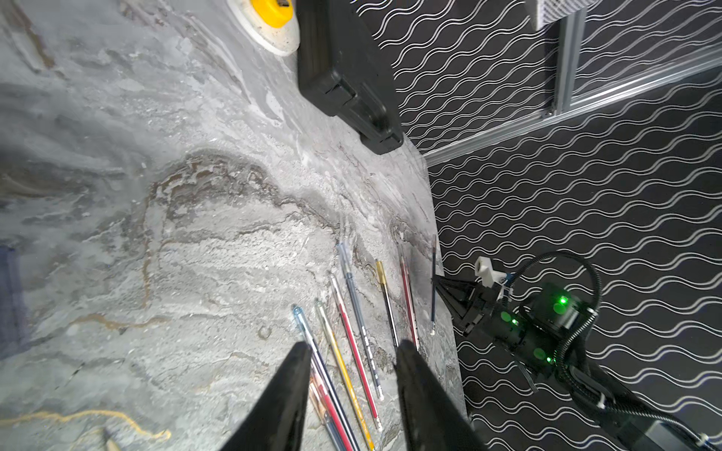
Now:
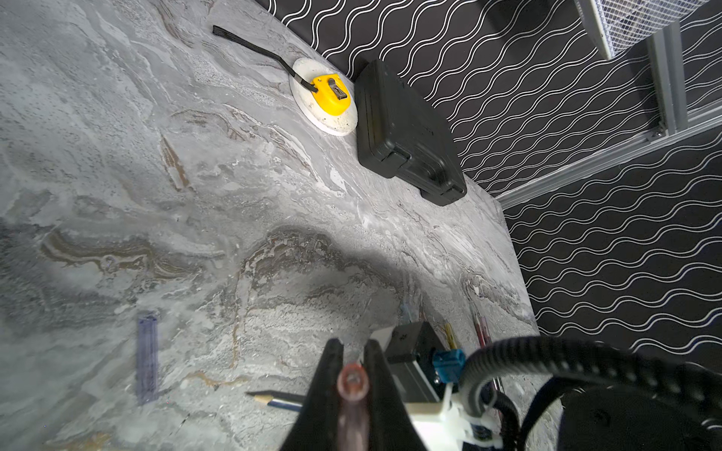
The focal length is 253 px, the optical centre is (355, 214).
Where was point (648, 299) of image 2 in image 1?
[520, 245]
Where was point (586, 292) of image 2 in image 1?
[480, 239]
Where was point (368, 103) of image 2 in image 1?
[313, 23]
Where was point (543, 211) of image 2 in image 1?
[458, 170]
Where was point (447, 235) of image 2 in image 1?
[381, 184]
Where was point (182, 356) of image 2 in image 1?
[67, 296]
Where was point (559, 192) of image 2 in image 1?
[473, 155]
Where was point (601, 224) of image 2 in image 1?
[499, 185]
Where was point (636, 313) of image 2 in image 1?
[511, 255]
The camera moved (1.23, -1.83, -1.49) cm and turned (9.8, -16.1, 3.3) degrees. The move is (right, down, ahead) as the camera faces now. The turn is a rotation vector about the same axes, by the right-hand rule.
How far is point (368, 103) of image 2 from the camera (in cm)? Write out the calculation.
In image 1: (313, 23)
Lens distortion: small, but non-square pixels can throw off triangulation
Depth ≈ 40.7 cm
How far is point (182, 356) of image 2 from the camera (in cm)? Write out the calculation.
In image 1: (67, 296)
Lens distortion: small, but non-square pixels can throw off triangulation
Depth ≈ 17.6 cm
